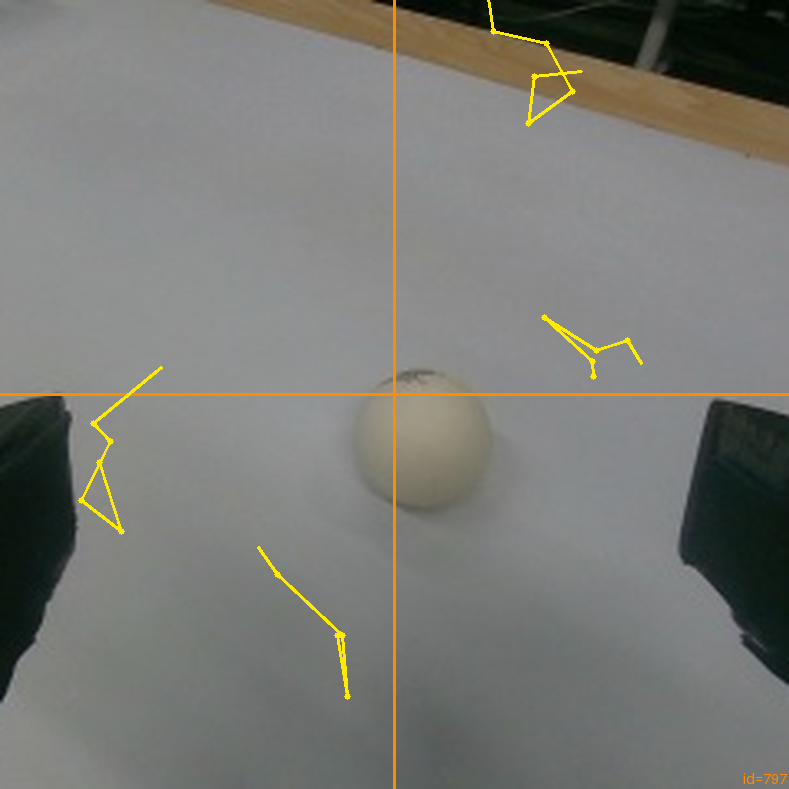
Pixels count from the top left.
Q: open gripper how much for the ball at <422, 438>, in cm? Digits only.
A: 4.0
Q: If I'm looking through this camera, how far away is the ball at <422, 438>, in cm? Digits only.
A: 19.8
